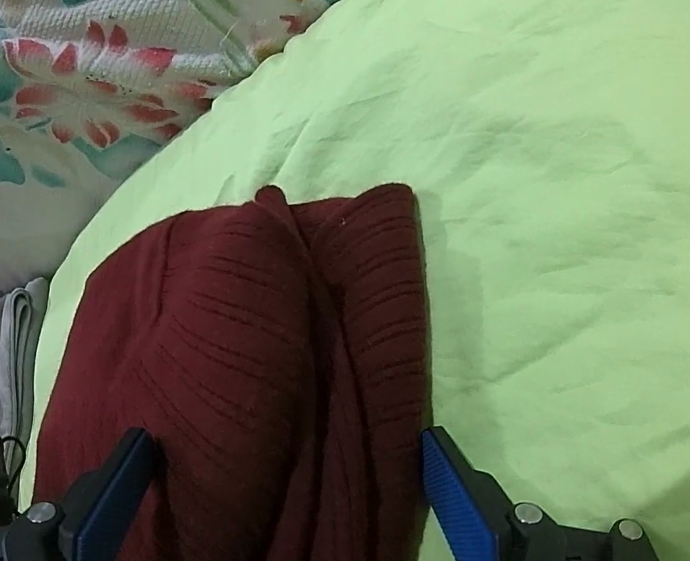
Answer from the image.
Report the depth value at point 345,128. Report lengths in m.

The camera is 0.189 m from point 345,128.

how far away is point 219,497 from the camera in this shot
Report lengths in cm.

9.0 cm, roughly.

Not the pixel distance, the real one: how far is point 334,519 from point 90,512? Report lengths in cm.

Best guess: 6.4 cm.

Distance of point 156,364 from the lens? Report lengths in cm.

Somewhere near 11.6 cm.

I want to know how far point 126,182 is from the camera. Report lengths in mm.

Point 126,182 sits about 404 mm away.

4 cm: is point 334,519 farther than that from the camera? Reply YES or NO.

YES

